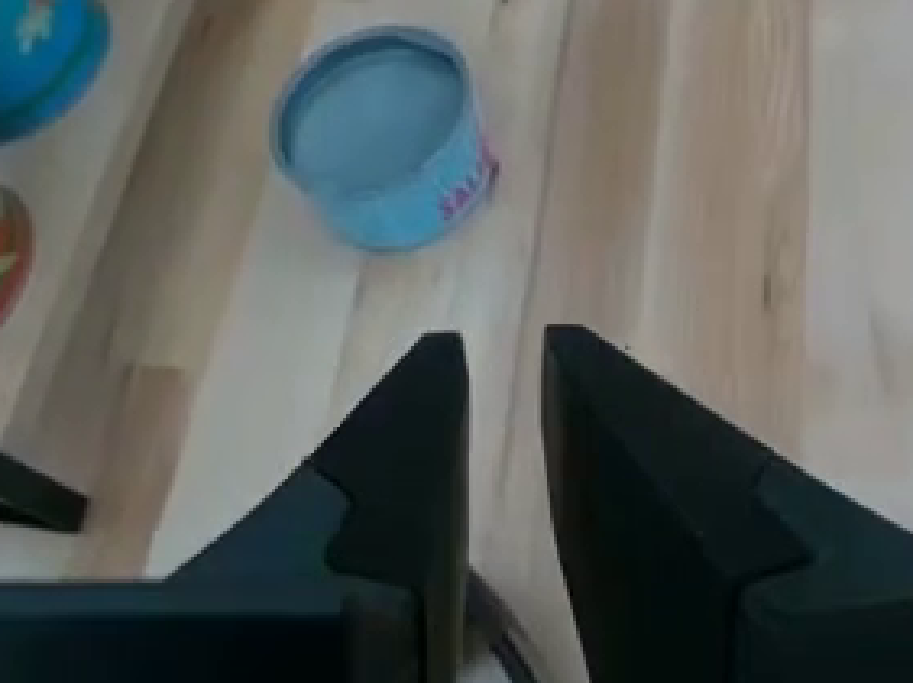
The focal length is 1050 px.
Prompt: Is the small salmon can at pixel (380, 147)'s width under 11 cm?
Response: Yes.

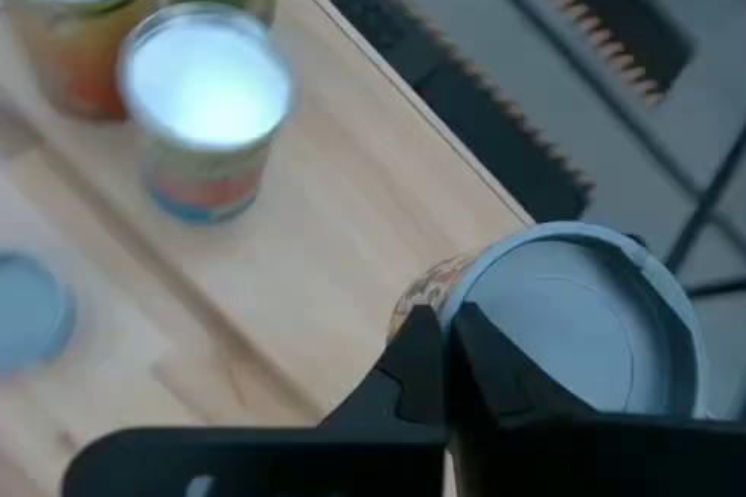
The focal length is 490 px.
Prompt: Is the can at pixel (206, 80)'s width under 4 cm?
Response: No.

